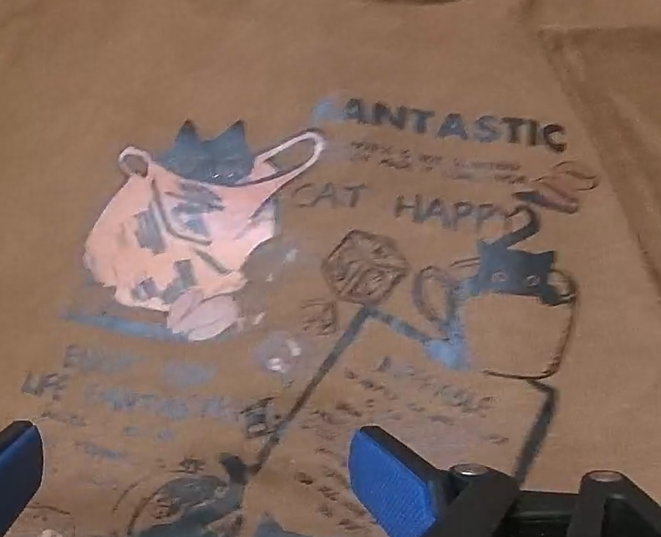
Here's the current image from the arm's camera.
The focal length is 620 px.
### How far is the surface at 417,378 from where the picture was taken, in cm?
21.5

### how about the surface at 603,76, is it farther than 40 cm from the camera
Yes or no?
no

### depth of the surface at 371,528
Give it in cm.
18.9

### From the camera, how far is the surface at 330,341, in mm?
224

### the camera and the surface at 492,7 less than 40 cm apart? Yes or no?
yes

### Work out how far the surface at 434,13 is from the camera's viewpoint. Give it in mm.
303

